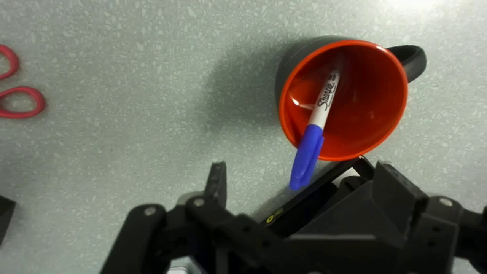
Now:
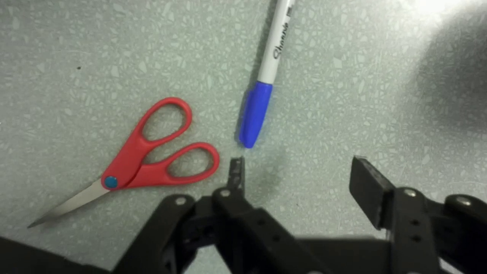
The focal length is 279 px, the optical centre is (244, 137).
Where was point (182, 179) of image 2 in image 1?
[14, 114]
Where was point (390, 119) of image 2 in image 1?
[182, 99]
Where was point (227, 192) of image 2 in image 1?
on the gripper
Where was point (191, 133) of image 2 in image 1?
[19, 77]
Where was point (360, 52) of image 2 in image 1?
[157, 42]
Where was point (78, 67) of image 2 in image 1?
out of view
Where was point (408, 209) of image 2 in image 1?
on the gripper
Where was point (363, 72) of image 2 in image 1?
[160, 58]
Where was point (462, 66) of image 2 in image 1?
[234, 71]
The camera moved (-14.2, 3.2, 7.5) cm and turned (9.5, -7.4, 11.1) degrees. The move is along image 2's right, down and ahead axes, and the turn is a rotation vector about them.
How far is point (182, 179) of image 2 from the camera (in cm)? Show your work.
In image 1: (14, 114)
Lens distortion: small
Without the rotation = (14, 114) rotated by (-9.5, 7.4, -11.1) degrees = (71, 198)
Shift in x = 71 - 182 = -111 px
Pixels from centre = 71 - 244 = -173 px
Depth = (focal length × move right - pixels from centre × move ahead) / shift = (279 × (-14.2) - (-173) × 7.5) / (-111) = (-3961.8 - (-1297.5)) / (-111) = -2664.3 / (-111) = 24.0 cm
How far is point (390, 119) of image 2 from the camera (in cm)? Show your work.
In image 1: (182, 99)
Lens distortion: small
Without the rotation = (182, 99) rotated by (-9.5, 7.4, -11.1) degrees = (218, 154)
Shift in x = 218 - 390 = -172 px
Pixels from centre = 218 - 244 = -26 px
Depth = (focal length × move right - pixels from centre × move ahead) / shift = (279 × (-14.2) - (-26) × 7.5) / (-172) = (-3961.8 - (-195)) / (-172) = -3766.8 / (-172) = 21.9 cm
